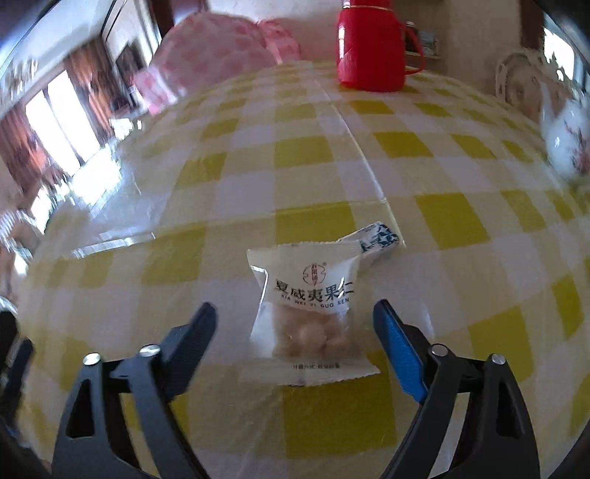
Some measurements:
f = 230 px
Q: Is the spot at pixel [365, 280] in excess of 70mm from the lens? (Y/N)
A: Y
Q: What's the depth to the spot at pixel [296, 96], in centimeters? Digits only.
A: 33.8
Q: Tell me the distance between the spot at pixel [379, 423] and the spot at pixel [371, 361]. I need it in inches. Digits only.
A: 1.4
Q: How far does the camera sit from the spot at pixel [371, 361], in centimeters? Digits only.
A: 10.6
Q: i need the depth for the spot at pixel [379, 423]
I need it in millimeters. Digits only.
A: 84
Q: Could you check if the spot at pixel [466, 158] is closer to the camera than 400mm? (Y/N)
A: Y
